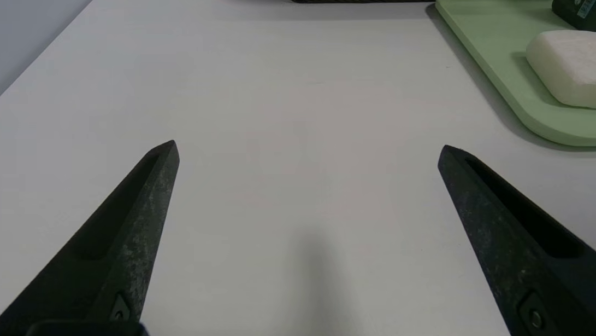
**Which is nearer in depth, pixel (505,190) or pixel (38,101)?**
Pixel (505,190) is nearer the lens.

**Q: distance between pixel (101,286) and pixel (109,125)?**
Roughly 23.4 centimetres.

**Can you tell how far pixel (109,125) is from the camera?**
Pixel (109,125) sits about 26.6 centimetres away.

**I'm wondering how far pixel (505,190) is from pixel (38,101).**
Close to 34.1 centimetres.

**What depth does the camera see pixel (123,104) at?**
Roughly 28.4 centimetres from the viewpoint.

